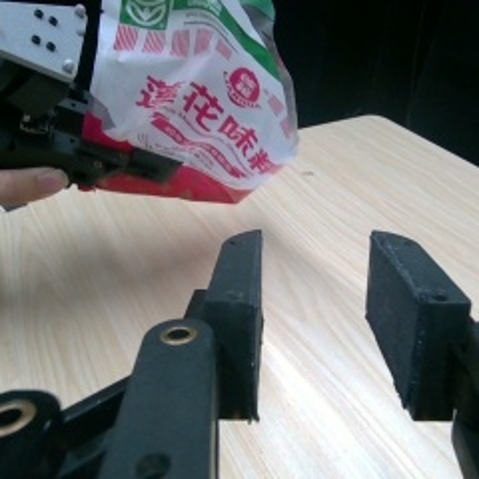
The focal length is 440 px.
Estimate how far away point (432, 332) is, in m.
0.075
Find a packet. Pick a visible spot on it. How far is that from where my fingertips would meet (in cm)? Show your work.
Where the fingertips would meet: at (313, 264), depth: about 11.2 cm
Packet: at (192, 88), depth: about 24.6 cm
Forward = object depth - fingertip depth = 24.6 - 11.2 = 13.4 cm
Right of the fingertips: about -5.8 cm
Down from the fingertips: about -9.2 cm
Straight-line distance = sqrt(forward^2 + right^2 + down^2) = sqrt(13.4^2 + (-5.8)^2 + (-9.2)^2) = 17.3 cm
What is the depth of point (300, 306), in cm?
35.9
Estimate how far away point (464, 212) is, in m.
0.488
